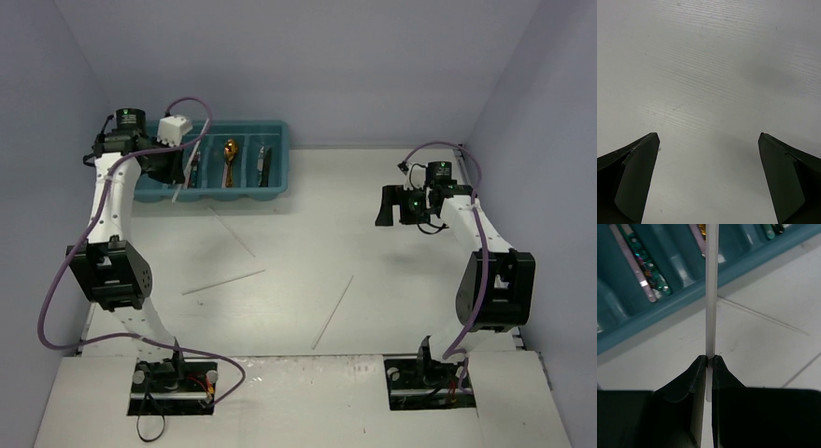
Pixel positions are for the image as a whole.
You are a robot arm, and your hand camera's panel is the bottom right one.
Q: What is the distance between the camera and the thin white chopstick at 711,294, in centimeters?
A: About 11.1 centimeters.
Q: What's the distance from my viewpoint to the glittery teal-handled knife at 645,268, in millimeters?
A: About 322 millimeters.
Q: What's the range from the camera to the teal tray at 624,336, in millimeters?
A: About 267 millimeters.
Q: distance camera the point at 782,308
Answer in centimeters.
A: About 35.0 centimeters.
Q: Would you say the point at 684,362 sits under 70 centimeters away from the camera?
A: Yes.
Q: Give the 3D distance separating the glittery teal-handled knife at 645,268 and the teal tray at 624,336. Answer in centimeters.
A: About 13.0 centimeters.
